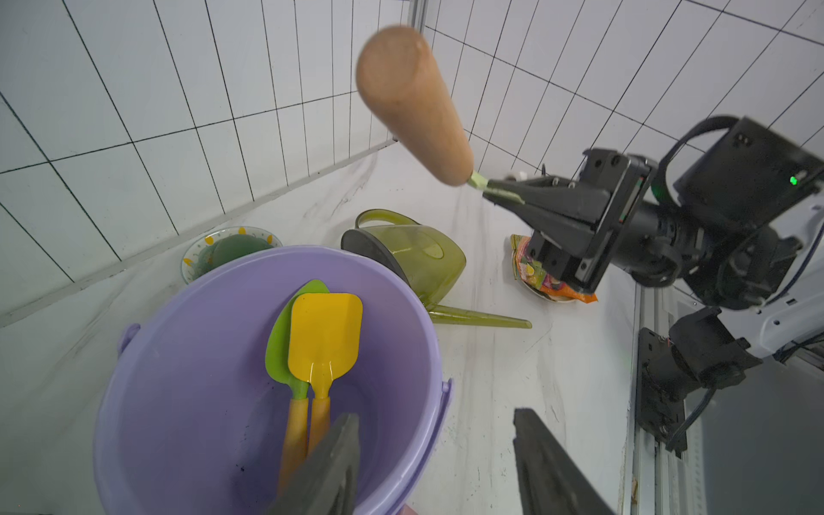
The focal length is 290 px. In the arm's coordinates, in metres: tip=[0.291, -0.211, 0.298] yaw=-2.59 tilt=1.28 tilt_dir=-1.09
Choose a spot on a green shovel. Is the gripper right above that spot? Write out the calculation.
Green shovel: pixel (278, 343)
Spot straight below the gripper: (384, 492)
Gap right in the image ≈ -0.097 m
Gap up in the image ≈ 0.098 m
Image right, in the arm's axes = (cos(yaw), sin(yaw)) = (cos(-2.59), sin(-2.59)) = (-0.852, -0.524)
Image up, in the arm's axes = (-sin(yaw), cos(yaw)) = (0.524, -0.852)
Move = gap right * image right + gap up * image up = -0.097 * (-0.852, -0.524) + 0.098 * (0.524, -0.852) = (0.134, -0.033) m
New position = tip + move = (0.291, -0.211) + (0.134, -0.033) = (0.425, -0.244) m
Distance to move = sqrt(0.134^2 + (-0.033)^2) = 0.138 m
Lined up (within 0.02 m)? 0.138 >= 0.02, so no
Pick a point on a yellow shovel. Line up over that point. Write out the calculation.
Yellow shovel: pixel (325, 334)
Spot straight below the gripper: (384, 492)
Gap right in the image ≈ -0.061 m
Gap up in the image ≈ 0.108 m
Image right, in the arm's axes = (cos(yaw), sin(yaw)) = (cos(-2.59), sin(-2.59)) = (-0.852, -0.524)
Image up, in the arm's axes = (-sin(yaw), cos(yaw)) = (0.524, -0.852)
Move = gap right * image right + gap up * image up = -0.061 * (-0.852, -0.524) + 0.108 * (0.524, -0.852) = (0.109, -0.060) m
New position = tip + move = (0.291, -0.211) + (0.109, -0.060) = (0.400, -0.271) m
Distance to move = sqrt(0.109^2 + (-0.060)^2) = 0.124 m
Lined up already (within 0.02 m)? 0.124 >= 0.02, so no
